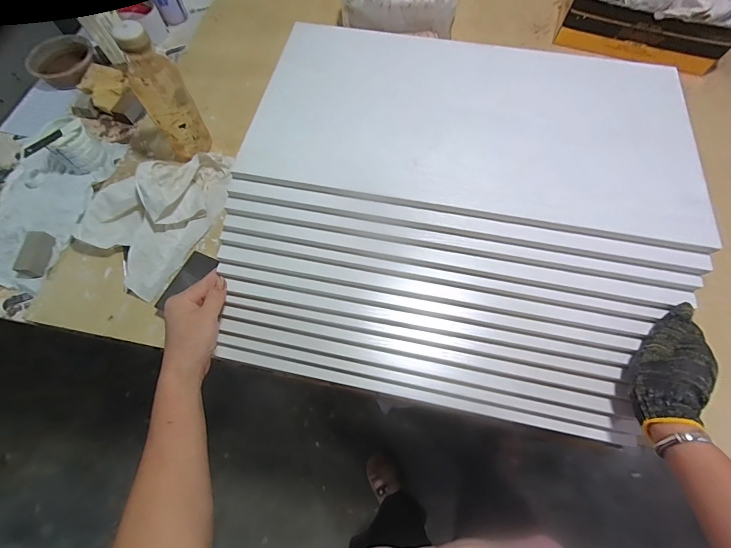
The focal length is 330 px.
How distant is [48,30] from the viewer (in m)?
1.414

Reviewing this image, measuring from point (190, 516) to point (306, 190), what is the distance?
0.345 meters

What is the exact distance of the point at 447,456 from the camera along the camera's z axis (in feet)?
3.791

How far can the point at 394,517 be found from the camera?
75.2cm

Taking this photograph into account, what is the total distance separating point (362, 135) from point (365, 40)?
7.20 inches

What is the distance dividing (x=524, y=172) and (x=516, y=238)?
88mm

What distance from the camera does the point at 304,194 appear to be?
1.322 feet

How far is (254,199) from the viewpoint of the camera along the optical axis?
1.338 feet

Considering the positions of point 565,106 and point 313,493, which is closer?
point 565,106

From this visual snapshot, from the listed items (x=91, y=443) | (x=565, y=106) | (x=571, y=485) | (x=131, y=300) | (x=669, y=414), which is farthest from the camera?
(x=91, y=443)

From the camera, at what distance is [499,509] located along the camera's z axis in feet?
3.550

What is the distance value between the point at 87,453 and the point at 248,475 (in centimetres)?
59.6

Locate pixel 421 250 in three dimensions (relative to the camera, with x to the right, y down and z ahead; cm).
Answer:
(6.8, -2.8, 40.3)

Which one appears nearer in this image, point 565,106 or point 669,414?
point 669,414

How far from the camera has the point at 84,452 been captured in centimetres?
120.5

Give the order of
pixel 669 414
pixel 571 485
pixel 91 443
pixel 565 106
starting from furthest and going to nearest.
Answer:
1. pixel 91 443
2. pixel 571 485
3. pixel 565 106
4. pixel 669 414

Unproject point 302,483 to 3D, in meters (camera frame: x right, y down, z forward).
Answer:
(-0.225, 0.748, 1.191)

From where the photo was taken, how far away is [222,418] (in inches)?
47.73

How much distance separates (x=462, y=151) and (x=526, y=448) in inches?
44.94

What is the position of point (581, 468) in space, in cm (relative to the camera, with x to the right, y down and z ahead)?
(71.6, 64.8, 111.0)

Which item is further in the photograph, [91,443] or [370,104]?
[91,443]

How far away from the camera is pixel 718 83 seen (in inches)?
26.55

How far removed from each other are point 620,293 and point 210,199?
58.1cm
